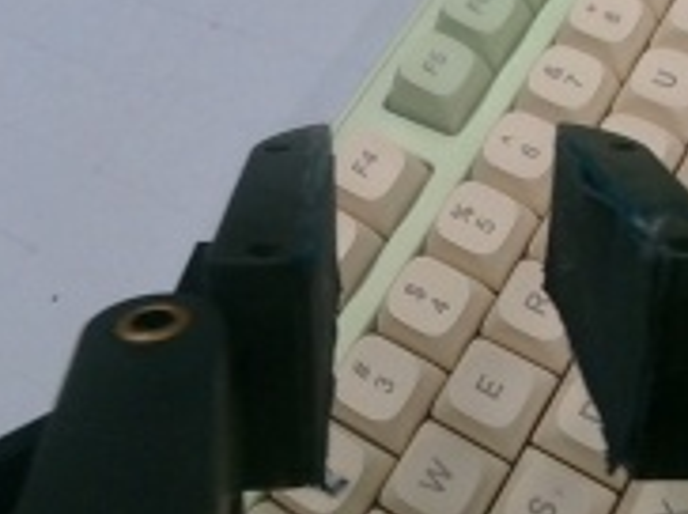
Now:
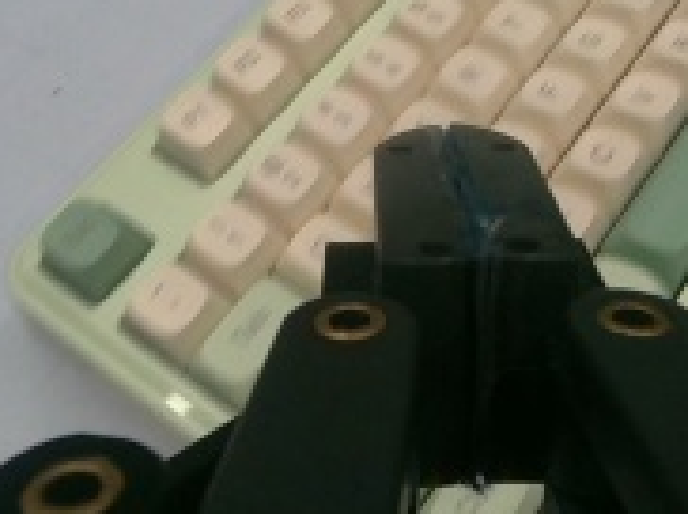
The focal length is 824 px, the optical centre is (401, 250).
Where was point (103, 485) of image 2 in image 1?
on the gripper
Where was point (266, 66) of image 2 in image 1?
hidden
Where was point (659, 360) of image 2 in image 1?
on the gripper
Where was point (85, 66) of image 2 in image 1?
[83, 262]
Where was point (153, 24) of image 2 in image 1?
[154, 202]
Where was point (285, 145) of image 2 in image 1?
hidden
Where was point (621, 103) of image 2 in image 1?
out of view
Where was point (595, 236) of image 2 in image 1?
out of view
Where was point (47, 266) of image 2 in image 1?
out of view
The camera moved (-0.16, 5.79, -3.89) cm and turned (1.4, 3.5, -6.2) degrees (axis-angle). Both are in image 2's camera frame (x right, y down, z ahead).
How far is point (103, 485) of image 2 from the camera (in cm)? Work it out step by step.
Same point in image 1: it moves with the camera, so can't triangulate
Estimated depth ≈ 6.2 cm
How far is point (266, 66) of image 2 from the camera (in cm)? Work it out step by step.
Same point in image 1: hidden, so can't triangulate
Estimated depth ≈ 19.8 cm
